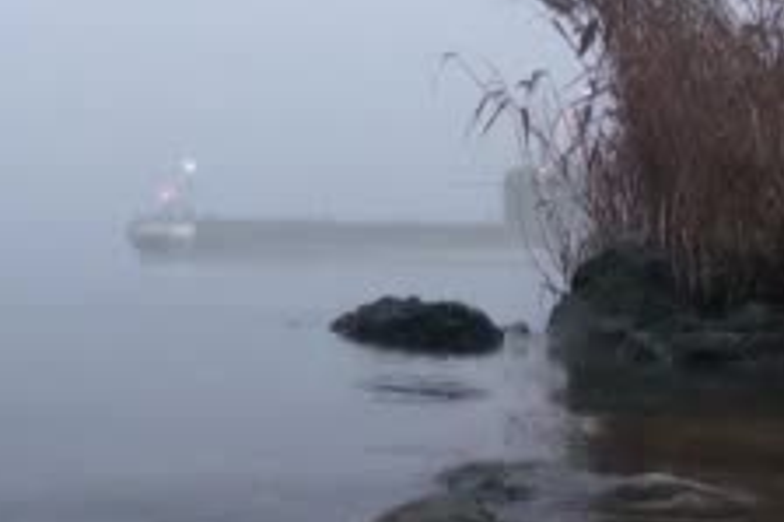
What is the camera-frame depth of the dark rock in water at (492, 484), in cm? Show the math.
Edges: (433, 481), (539, 481)
Physical size across the view: about 27.2 cm
Size in pixels = 539 - 433 = 106 px
Focal length: about 2180 px
Depth = focal length * physical size / size in pixels = 2180 * 27.2 / 106 = 559.4 cm
